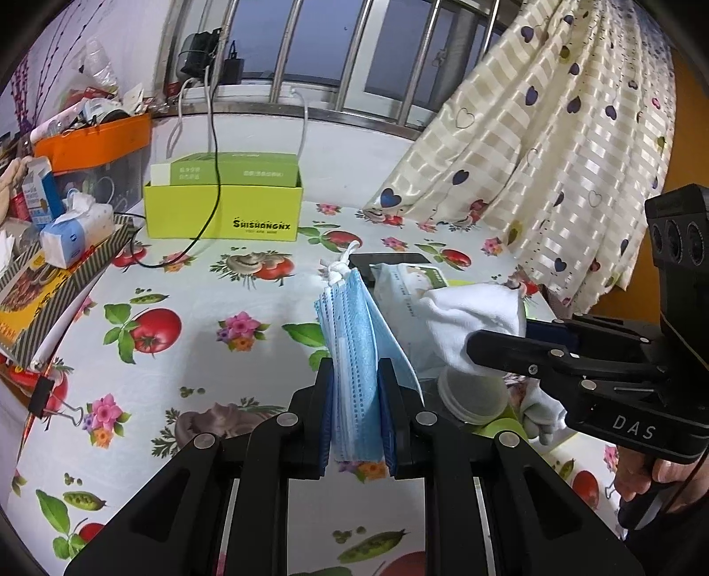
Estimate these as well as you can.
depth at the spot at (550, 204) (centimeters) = 54
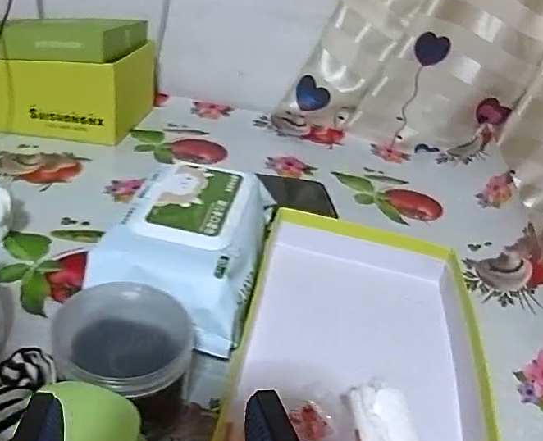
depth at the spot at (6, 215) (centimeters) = 36
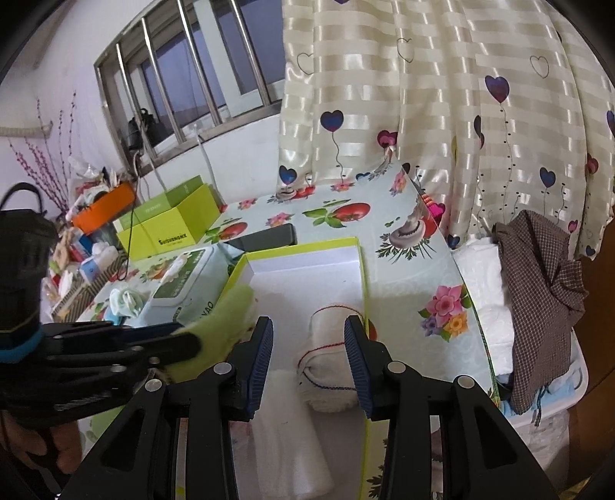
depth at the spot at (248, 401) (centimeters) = 7
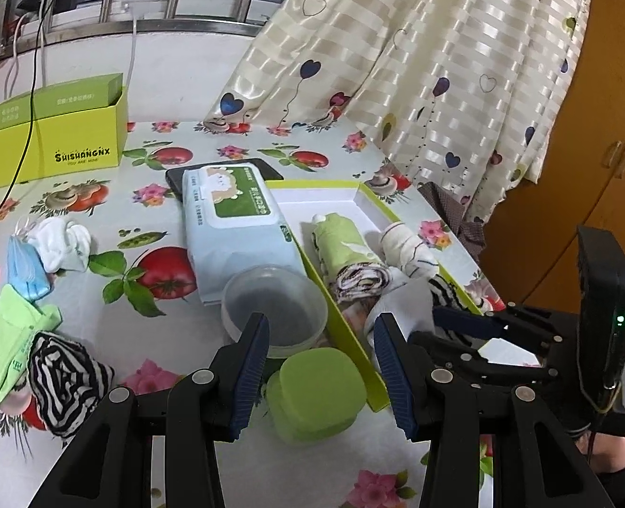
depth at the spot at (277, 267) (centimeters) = 21
